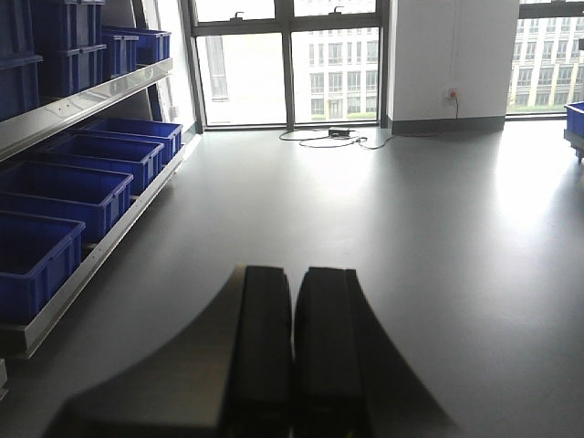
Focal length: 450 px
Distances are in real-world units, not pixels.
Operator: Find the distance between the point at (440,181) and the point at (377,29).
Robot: roughly 58 inches
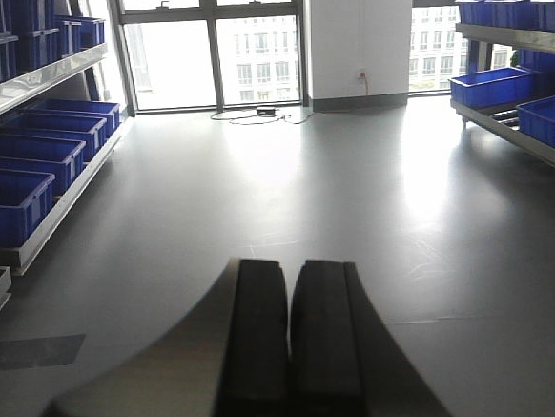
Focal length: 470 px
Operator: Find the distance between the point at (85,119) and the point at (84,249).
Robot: roughly 43 inches
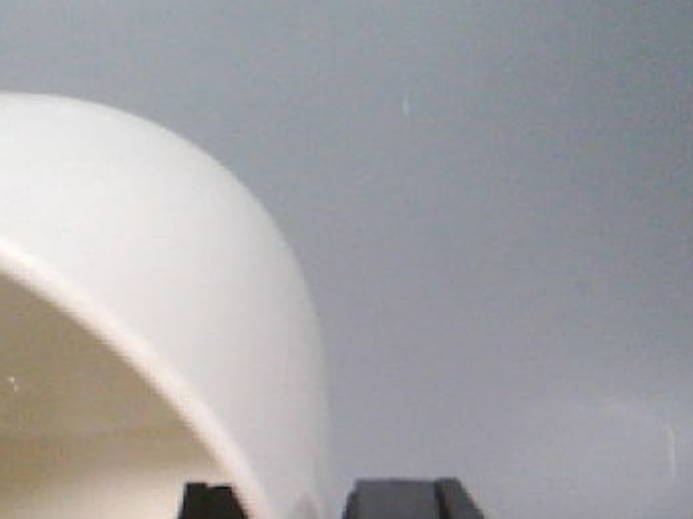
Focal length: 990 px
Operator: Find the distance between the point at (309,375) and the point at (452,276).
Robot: roughly 41 inches
